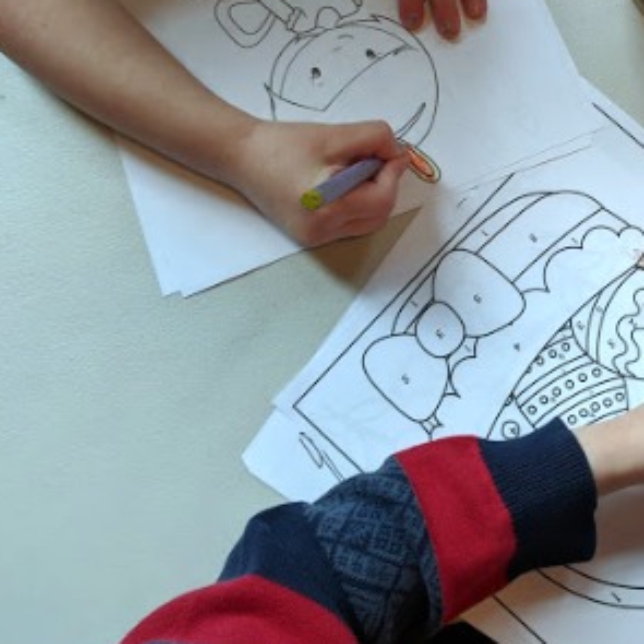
So how far away from us is the knit sweater cuff in this picture, in millimeters? A rough figure will do. Don't use digits. Answer: Eight hundred eighteen millimetres
From this vantage point, how far off is the surface at (490, 16), in millimeters? A rough figure will do. Don't use digits. Answer: Nine hundred sixteen millimetres
If you stretched a string from the knit sweater cuff @ (544, 496) straight to the surface at (555, 559), how long would it be, in millimeters? A rough figure will do. Don't use digits. Answer: Thirty-five millimetres
Depth reading at the surface at (555, 559), in millimeters? A rough figure will do. Don't use digits. Answer: Eight hundred twenty-six millimetres
